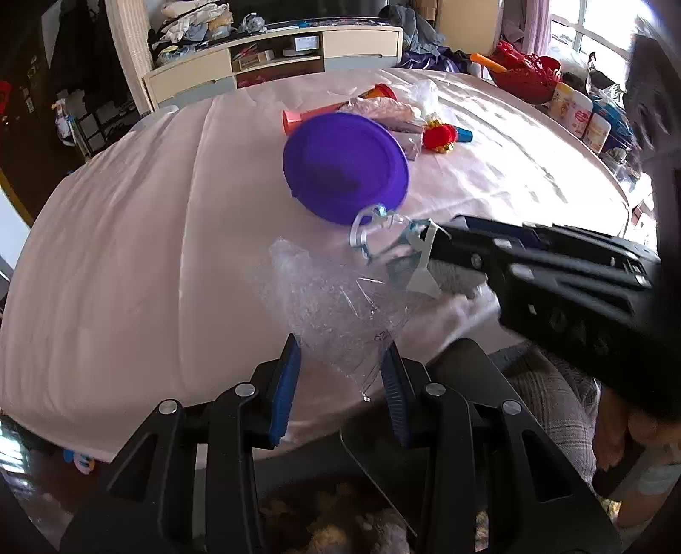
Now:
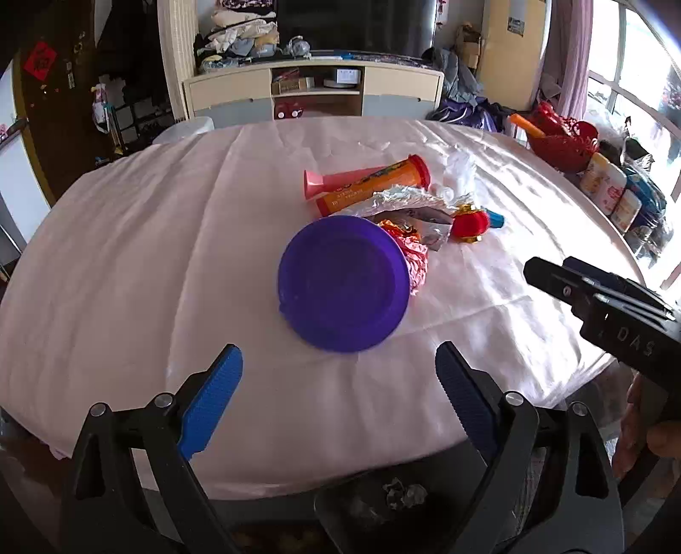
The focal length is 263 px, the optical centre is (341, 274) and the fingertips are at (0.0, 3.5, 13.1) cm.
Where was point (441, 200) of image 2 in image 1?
[407, 111]
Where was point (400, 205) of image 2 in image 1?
[374, 116]
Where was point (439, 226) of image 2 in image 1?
[411, 135]
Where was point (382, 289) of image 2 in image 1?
[380, 165]
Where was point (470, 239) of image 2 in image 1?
[442, 149]
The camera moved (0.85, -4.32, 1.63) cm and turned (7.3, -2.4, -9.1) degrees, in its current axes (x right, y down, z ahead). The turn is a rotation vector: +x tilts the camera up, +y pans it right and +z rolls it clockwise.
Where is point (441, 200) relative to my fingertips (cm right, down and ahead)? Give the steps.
Same point in image 1: (407, 111)
Lens distortion: too large to triangulate
Depth by eye ≈ 17.2 cm
Right of the camera ≈ 7.1 cm
Down from the camera ≈ -5.2 cm
From the fingertips = (right, down, depth) - fingertips = (7.1, -5.2, 17.2) - (0.0, 3.5, 13.1) = (7.1, -8.7, 4.1) cm
Is that point where the fingertips would close? no
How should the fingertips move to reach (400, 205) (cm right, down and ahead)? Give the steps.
Same point in image 1: (374, 116)
Lens distortion: too large to triangulate
Depth by eye ≈ 16.6 cm
Right of the camera ≈ 3.9 cm
Down from the camera ≈ -4.5 cm
From the fingertips = (right, down, depth) - fingertips = (3.9, -4.5, 16.6) - (0.0, 3.5, 13.1) = (3.9, -8.0, 3.5) cm
Is that point where the fingertips would close? no
